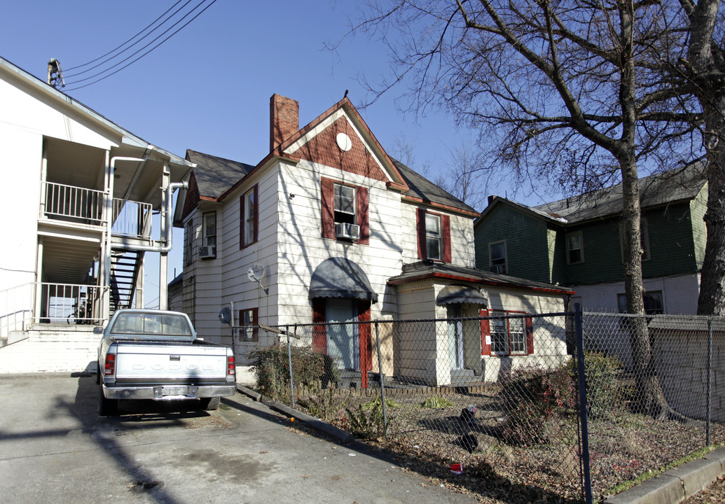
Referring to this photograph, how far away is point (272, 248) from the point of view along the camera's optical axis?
42.4ft

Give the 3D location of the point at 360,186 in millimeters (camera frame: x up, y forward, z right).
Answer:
(2012, 14812, -65)

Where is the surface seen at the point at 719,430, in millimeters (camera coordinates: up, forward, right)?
(-2732, 7359, 5442)

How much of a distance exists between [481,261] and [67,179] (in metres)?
20.0

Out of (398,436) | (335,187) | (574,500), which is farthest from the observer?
(335,187)

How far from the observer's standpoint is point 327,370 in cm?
1114

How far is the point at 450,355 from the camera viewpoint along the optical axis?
1420cm

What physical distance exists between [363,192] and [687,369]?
9.50 metres

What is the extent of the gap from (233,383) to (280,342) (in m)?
2.85

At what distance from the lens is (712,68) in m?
11.1

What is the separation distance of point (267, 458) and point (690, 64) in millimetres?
11561

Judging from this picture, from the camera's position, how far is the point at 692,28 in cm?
1089

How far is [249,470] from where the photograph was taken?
5.30m

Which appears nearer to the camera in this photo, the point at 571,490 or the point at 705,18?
the point at 571,490

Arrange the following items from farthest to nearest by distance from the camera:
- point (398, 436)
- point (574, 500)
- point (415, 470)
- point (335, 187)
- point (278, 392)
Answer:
1. point (335, 187)
2. point (278, 392)
3. point (398, 436)
4. point (415, 470)
5. point (574, 500)

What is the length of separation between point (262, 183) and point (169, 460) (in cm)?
942

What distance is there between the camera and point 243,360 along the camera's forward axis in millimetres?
13961

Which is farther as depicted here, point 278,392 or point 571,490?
point 278,392

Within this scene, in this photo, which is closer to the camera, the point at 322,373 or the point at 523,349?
the point at 322,373

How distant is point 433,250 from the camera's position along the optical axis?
17188 millimetres

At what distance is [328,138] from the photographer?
1432cm

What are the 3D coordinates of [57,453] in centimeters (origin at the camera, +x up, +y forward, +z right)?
(-239, 570, -360)

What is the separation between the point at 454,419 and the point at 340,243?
7.08 meters
